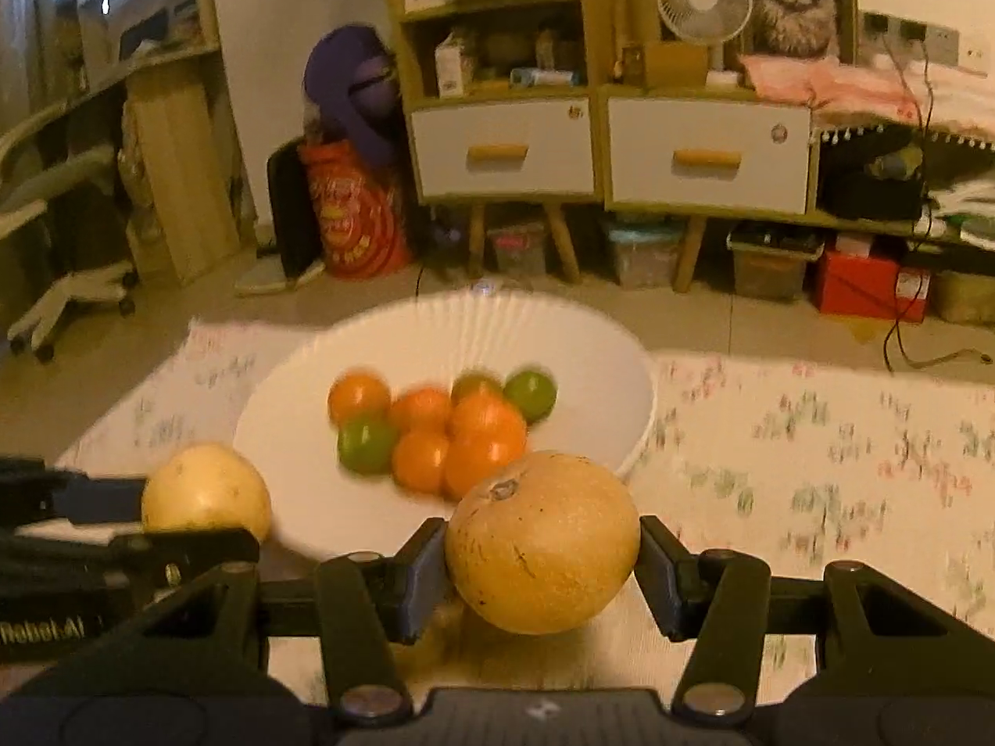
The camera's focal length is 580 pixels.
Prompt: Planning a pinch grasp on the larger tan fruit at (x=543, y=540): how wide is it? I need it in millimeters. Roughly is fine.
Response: 44

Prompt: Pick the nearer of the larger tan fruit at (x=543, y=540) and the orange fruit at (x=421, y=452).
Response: larger tan fruit

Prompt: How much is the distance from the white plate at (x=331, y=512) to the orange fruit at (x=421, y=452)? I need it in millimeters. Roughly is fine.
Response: 50

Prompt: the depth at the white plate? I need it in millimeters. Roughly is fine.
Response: 242

